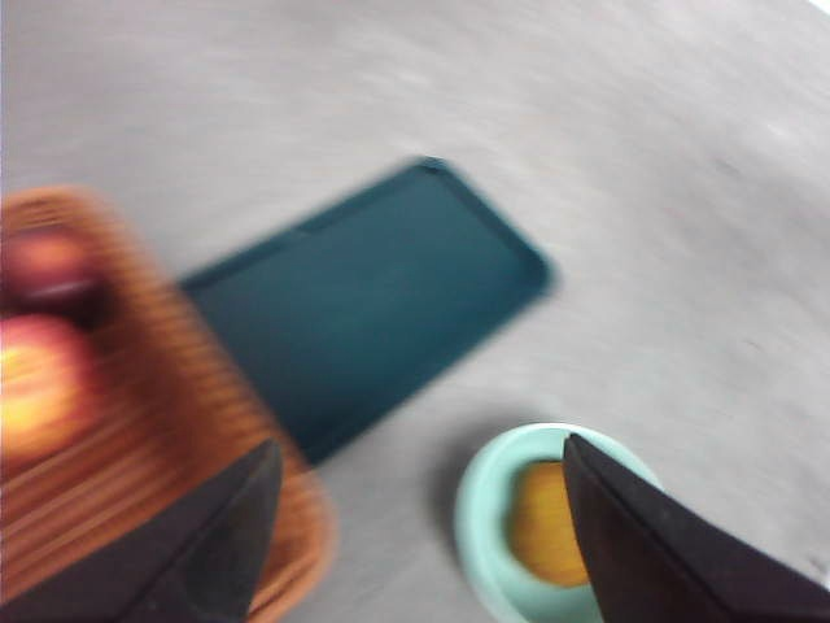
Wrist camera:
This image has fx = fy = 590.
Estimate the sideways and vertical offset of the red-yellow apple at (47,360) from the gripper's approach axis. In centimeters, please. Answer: It's 19.4 cm to the left and 5.8 cm down.
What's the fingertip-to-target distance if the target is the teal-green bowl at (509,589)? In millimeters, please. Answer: 270 mm, roughly.
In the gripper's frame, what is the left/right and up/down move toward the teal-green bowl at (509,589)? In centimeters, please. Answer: To line the gripper up with the teal-green bowl at (509,589) in its own frame, it should move 4.9 cm to the right and 20.6 cm down.
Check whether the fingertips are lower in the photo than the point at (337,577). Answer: No.
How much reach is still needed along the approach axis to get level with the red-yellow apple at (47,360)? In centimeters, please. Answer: 17.0 cm.
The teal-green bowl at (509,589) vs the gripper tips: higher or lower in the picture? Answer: The teal-green bowl at (509,589) is lower in the picture.
